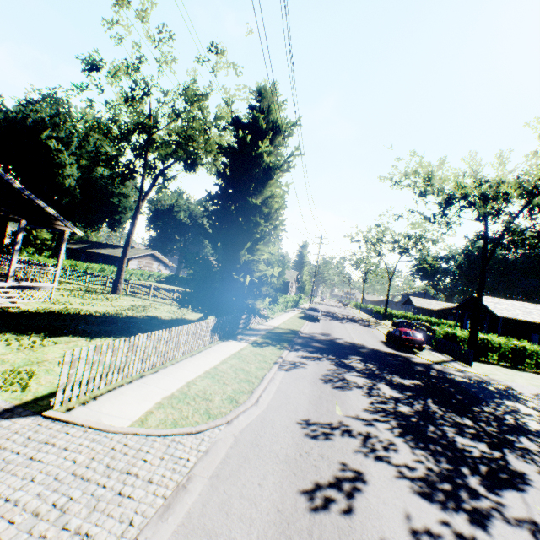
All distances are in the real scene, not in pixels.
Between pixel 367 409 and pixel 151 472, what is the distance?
6.79m

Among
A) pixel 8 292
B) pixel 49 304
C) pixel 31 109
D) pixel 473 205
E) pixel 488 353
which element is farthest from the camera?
pixel 31 109

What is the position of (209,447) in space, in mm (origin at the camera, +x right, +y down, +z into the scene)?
(-1205, 3549, 5395)

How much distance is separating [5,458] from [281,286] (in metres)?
14.7

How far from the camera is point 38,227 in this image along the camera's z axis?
1803 cm

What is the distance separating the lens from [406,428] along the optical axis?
25.9 feet

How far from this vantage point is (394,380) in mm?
12789

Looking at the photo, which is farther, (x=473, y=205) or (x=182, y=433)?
(x=473, y=205)

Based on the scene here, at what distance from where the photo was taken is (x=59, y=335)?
34.6 feet

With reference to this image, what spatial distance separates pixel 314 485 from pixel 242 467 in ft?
4.38

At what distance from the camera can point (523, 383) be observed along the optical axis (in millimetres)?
17562

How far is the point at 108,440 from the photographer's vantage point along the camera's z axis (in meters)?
5.01

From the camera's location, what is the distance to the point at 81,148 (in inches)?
1623

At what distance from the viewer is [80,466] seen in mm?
4305

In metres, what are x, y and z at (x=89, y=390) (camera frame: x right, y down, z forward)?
(-4.31, 2.87, 6.45)

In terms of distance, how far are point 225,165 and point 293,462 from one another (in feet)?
54.9

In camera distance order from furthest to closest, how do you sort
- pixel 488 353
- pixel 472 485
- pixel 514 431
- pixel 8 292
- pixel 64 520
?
pixel 488 353 > pixel 8 292 > pixel 514 431 > pixel 472 485 > pixel 64 520

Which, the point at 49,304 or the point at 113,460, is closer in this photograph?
the point at 113,460

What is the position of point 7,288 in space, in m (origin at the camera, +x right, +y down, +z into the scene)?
(-13.66, 0.99, 14.03)

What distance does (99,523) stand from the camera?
346 centimetres

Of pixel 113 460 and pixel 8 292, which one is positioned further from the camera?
pixel 8 292

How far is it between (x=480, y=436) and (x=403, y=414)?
7.03 feet

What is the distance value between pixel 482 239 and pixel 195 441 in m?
26.4
